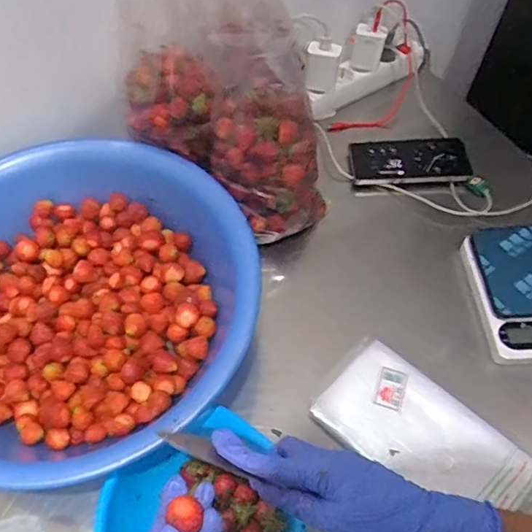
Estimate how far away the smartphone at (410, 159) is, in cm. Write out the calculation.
Opposite edges: (347, 164), (469, 158)
Real size across the view ≈ 17.7 cm
Size in pixels = √((469 − 347)² + (164 − 158)²) = 122 px
Focal length ≈ 530 px
Depth = focal length × real size / size in pixels = 530 × 17.7 / 122 = 76.9 cm
